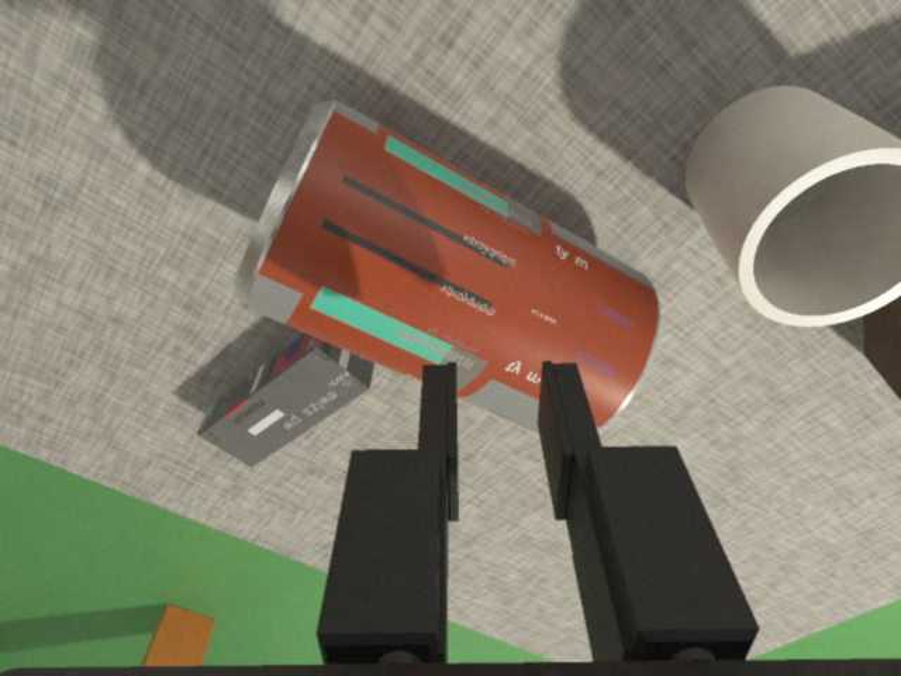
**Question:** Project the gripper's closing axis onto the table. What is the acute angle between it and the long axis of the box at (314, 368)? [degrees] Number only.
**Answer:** 40

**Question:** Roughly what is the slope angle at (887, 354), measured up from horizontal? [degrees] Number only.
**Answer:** 90

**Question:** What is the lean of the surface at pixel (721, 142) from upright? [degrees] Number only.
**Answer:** 2

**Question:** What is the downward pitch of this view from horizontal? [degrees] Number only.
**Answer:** 51

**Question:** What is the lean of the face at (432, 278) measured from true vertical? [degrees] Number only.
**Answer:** 60

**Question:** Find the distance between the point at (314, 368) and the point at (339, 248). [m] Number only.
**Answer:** 0.10

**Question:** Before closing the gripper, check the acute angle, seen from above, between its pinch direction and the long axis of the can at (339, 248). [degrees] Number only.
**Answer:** 31

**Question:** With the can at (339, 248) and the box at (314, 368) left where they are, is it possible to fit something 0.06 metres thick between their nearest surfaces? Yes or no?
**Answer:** no

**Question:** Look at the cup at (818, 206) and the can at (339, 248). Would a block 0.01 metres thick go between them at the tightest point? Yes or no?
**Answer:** yes

